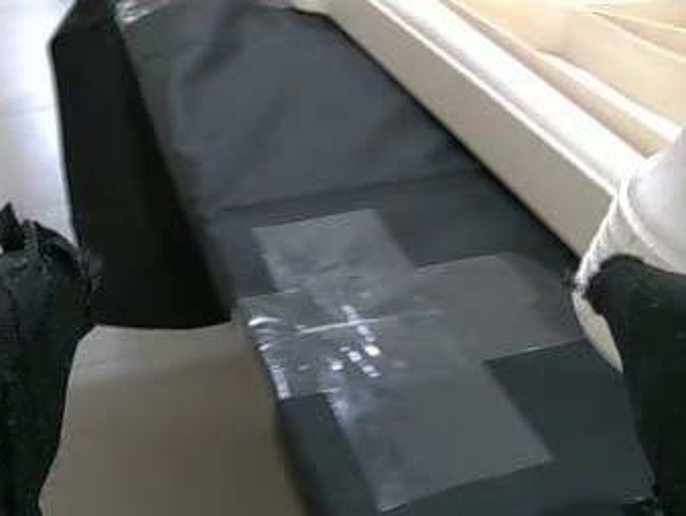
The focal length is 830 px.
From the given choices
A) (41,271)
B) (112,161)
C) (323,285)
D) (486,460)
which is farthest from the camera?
(112,161)

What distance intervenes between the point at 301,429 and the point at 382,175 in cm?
16.3

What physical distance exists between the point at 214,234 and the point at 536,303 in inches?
5.18

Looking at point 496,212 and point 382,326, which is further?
point 496,212

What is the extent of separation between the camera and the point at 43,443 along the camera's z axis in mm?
89

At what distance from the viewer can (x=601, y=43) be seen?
0.482 metres

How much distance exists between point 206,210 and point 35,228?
0.262 m

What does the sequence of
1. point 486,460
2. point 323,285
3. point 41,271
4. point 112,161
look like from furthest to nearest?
1. point 112,161
2. point 323,285
3. point 486,460
4. point 41,271

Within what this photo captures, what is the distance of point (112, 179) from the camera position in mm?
883

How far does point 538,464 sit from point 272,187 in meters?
0.179

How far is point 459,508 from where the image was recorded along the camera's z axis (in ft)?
0.753

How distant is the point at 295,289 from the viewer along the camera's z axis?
310mm

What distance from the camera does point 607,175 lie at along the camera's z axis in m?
0.320

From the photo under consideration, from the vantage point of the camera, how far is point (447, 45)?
17.09 inches

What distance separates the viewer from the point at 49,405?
9.0 centimetres

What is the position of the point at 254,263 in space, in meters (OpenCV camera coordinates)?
(-0.035, 0.002, 0.324)

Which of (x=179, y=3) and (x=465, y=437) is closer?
(x=465, y=437)

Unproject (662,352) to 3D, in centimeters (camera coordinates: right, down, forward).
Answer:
(3.5, 1.0, 9.4)

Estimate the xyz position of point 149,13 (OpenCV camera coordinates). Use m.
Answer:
(-0.140, -0.176, 0.575)

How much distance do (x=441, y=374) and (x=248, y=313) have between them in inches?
2.85

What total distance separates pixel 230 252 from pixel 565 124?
0.494ft

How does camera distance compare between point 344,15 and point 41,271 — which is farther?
point 344,15

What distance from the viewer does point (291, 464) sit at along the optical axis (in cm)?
25.2
